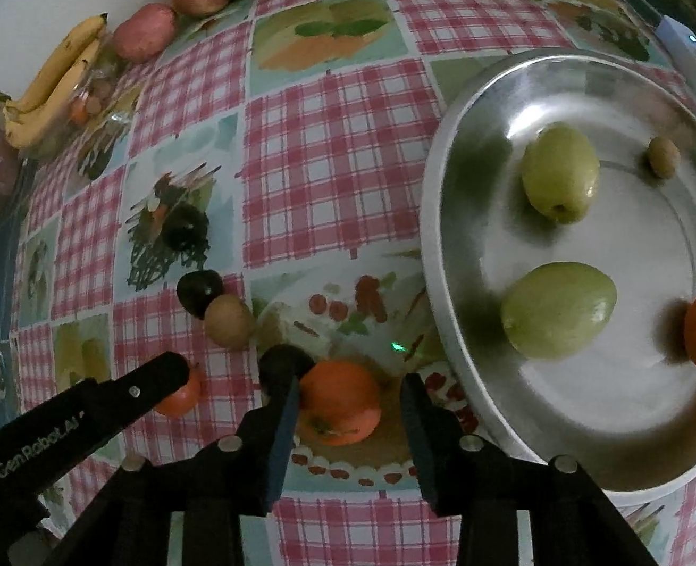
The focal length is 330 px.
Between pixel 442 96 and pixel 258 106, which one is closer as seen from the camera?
pixel 442 96

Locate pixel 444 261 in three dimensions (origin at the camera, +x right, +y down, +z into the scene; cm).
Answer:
(3.5, -0.8, 11.7)

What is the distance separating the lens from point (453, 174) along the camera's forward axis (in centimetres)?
12.7

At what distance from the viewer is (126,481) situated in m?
0.053

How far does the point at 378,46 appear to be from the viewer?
0.587 feet

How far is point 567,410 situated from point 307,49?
0.273 m

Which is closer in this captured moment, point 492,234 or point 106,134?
point 492,234

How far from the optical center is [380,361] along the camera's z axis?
0.479 feet

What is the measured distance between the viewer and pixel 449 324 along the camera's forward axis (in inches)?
4.37

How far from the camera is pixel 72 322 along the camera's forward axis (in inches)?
8.27

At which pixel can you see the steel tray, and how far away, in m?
(455, 306), 0.113 m

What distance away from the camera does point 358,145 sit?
168 millimetres

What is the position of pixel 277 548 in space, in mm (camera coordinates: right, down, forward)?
(-40, 149, 136)

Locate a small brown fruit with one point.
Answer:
(663, 156)

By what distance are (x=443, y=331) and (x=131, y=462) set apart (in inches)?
4.19

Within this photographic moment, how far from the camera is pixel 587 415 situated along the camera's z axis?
114 millimetres

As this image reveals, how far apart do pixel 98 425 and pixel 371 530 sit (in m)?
0.133

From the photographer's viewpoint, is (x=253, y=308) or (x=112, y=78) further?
(x=112, y=78)

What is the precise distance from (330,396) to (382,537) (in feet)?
0.298
